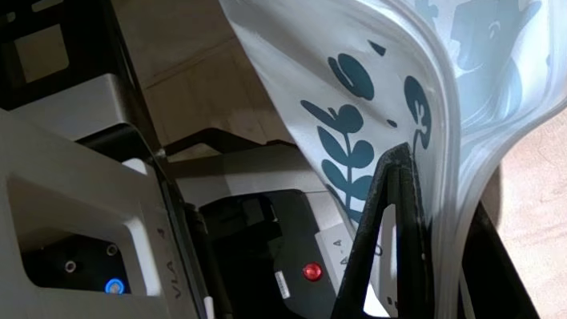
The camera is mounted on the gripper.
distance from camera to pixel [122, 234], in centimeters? 42.9 cm.
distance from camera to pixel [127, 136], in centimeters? 48.8 cm.
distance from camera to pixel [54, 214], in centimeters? 35.5 cm.
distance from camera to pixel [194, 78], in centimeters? 121.2 cm.
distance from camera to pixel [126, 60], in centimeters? 54.2 cm.
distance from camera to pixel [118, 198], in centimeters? 40.4 cm.
